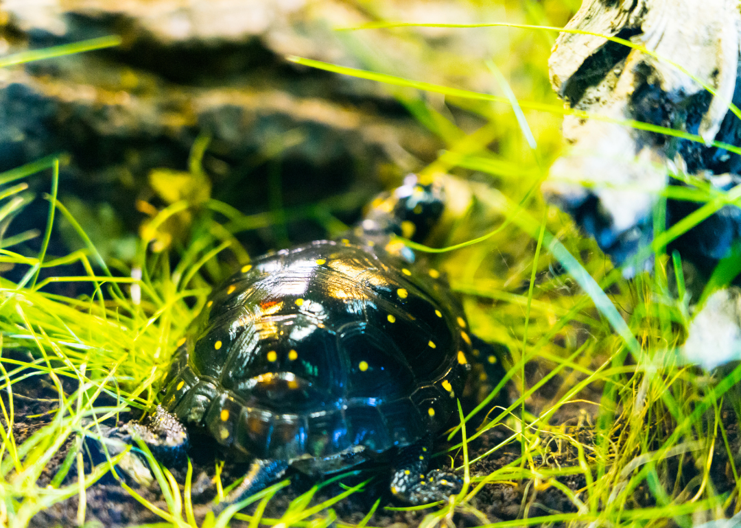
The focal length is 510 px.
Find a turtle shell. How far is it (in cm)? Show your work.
Position in the image: (322, 354)
Opposite edges: (167, 379), (464, 332)
Size in the image = sqrt((464 - 167)^2 + (379 - 332)^2) = 301 px
Real size: about 7.8 cm
Distance from the camera = focal length * real size / size in the image = 510 * 7.8 / 301 = 13.2 cm
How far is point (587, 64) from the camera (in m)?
0.125
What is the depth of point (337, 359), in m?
0.127
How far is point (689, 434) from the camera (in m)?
0.119
